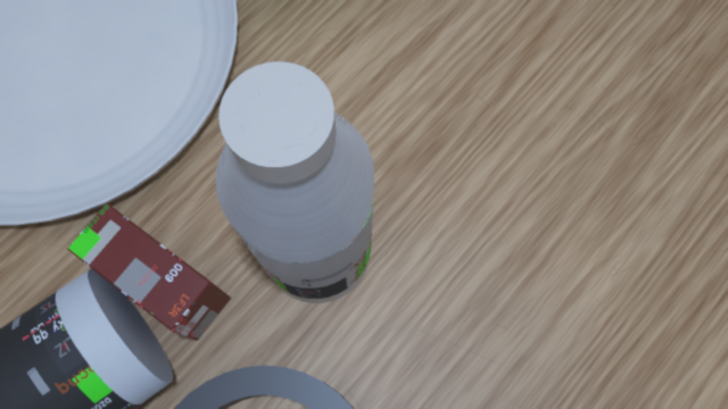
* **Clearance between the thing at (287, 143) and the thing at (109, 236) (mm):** 21
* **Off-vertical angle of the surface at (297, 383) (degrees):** 90
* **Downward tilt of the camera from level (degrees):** 73
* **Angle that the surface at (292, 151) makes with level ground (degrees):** 0
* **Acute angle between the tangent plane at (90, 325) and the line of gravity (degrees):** 89
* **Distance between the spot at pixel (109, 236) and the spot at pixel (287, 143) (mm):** 148
